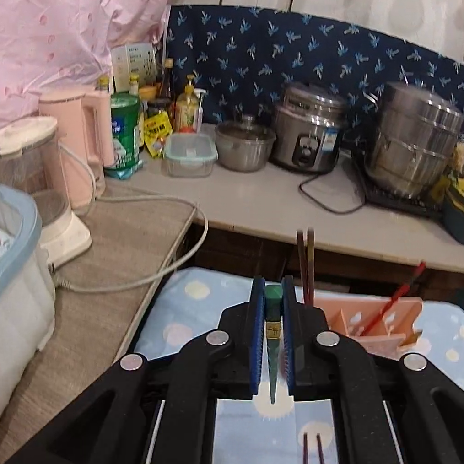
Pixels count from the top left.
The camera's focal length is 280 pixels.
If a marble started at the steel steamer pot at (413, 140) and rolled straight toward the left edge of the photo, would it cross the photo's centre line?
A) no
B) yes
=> B
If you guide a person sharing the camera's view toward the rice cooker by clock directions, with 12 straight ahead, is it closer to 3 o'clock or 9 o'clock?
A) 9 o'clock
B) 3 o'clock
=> B
